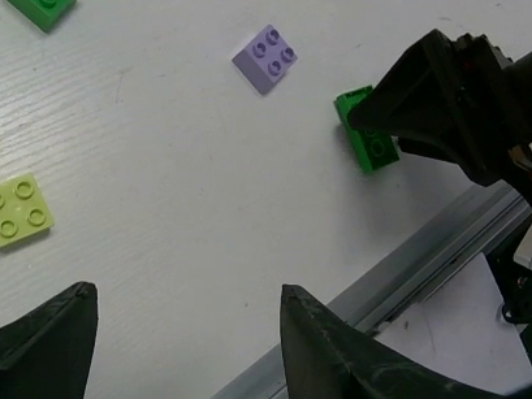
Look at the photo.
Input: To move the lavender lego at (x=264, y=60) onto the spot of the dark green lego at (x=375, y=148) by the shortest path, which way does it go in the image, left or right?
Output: right
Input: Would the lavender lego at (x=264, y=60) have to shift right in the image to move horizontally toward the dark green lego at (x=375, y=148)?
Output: yes
